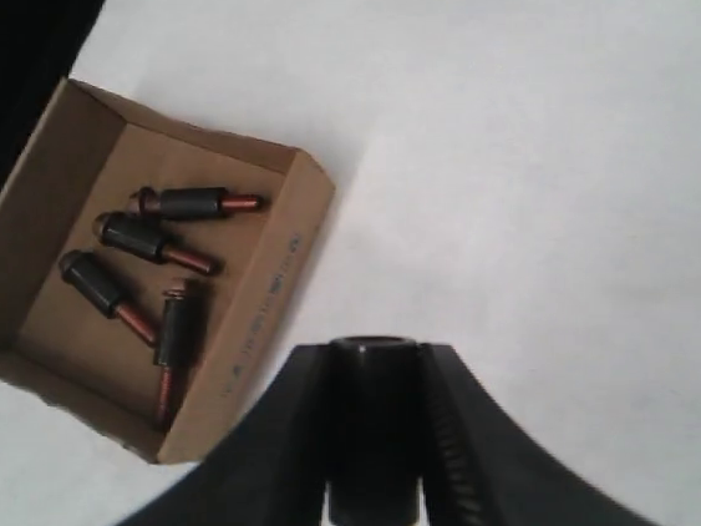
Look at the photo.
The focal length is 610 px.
Operator: I'm wondering how far the point at (x=283, y=19) is from the cardboard box at (x=42, y=191). Spell it out.
Robot: six inches
Operator: In the actual world, the point at (x=262, y=207) is how far from the point at (x=81, y=207)? Spell it out.
Robot: four inches
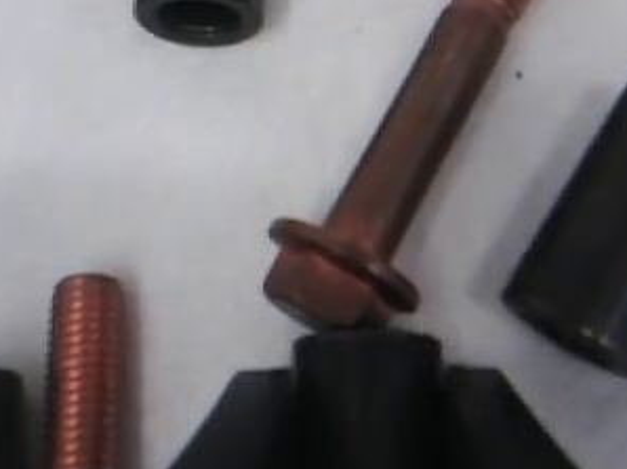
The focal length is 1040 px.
Operator: I'm wondering how far the point at (x=560, y=375) is from the point at (x=348, y=299). Spell it out.
Robot: one inch
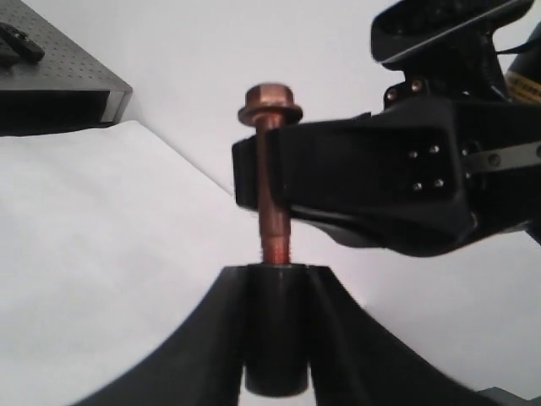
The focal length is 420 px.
Operator: I'm wondering how far the black sleeve at (x=274, y=326) is from the point at (x=324, y=174). Spell it out.
Robot: two inches
